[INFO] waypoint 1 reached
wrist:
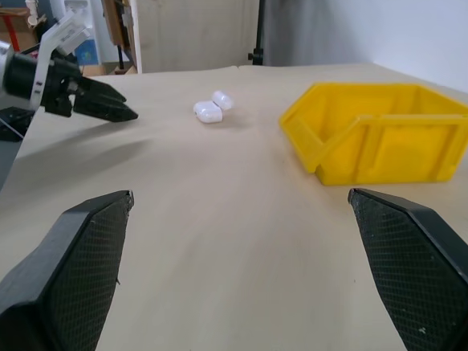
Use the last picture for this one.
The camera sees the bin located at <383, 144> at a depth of 12.2in.
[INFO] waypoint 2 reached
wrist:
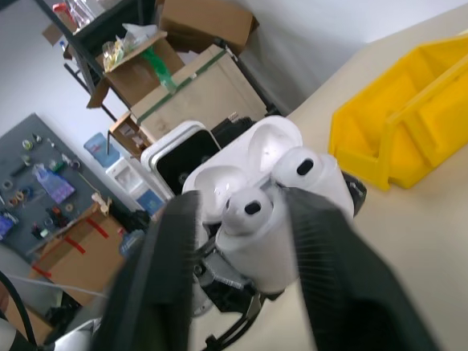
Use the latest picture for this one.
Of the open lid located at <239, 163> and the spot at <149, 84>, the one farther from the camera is the spot at <149, 84>.
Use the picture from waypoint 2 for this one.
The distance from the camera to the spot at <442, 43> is 15.2in.
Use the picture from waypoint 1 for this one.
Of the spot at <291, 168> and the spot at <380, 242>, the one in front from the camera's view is the spot at <380, 242>.
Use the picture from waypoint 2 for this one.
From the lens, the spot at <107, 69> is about 37.0in away.
